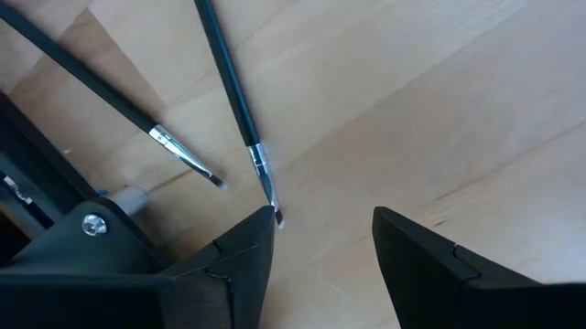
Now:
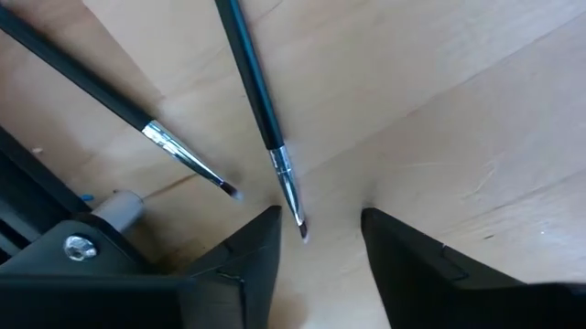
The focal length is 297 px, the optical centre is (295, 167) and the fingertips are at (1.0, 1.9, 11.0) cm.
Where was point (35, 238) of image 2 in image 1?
[59, 218]
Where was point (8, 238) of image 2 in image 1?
[38, 220]
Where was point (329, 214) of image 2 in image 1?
[303, 203]
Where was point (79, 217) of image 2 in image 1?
[95, 199]
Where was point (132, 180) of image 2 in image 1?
[140, 176]
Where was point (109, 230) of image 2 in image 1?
[119, 212]
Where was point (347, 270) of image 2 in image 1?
[323, 254]
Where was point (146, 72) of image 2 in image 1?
[154, 87]
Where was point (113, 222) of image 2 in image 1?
[122, 207]
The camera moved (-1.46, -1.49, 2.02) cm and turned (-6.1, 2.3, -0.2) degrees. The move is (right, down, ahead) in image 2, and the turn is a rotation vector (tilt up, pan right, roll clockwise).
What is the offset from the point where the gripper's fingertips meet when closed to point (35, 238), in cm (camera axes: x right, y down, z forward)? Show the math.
Same point in image 1: (59, 218)
Lens distortion: small
Without the rotation = (59, 218) rotated by (6.1, -2.3, 0.2) degrees = (42, 186)
Disparity in y = 186 - 238 = -52 px
Pixels from centre = 186 - 167 = 19 px
Depth = (focal length × move down - pixels from centre × move ahead) / disparity = (297 × (-1.49) - 19 × 2.02) / (-52) = (-442.53 - 38.38) / (-52) = -480.91 / (-52) = 9.2 cm
Right of the camera = (x - centre x) × depth / focal length = (35 - 295) × 9.2 / 297 = -8.1 cm
Down from the camera = (y - centre y) × depth / focal length = (238 - 167) × 9.2 / 297 = 2.2 cm
Offset = (right, down, depth) - fingertips = (-8.1, 2.2, 9.2) - (1.0, 1.9, 11.0) = (-9.1, 0.3, -1.8) cm
Between the fingers? no
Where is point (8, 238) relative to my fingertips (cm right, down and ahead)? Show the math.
Same point in image 1: (38, 220)
Lens distortion: small
Without the rotation = (38, 220) rotated by (6.1, -2.3, 0.2) degrees = (20, 188)
Disparity in y = 188 - 238 = -50 px
Pixels from centre = 188 - 167 = 21 px
Depth = (focal length × move down - pixels from centre × move ahead) / disparity = (297 × (-1.49) - 21 × 2.02) / (-50) = (-442.53 - 42.42) / (-50) = -484.95 / (-50) = 9.7 cm
Right of the camera = (x - centre x) × depth / focal length = (8 - 295) × 9.7 / 297 = -9.4 cm
Down from the camera = (y - centre y) × depth / focal length = (238 - 167) × 9.7 / 297 = 2.3 cm
Offset = (right, down, depth) - fingertips = (-9.4, 2.3, 9.7) - (1.0, 1.9, 11.0) = (-10.4, 0.4, -1.3) cm
Between the fingers? no
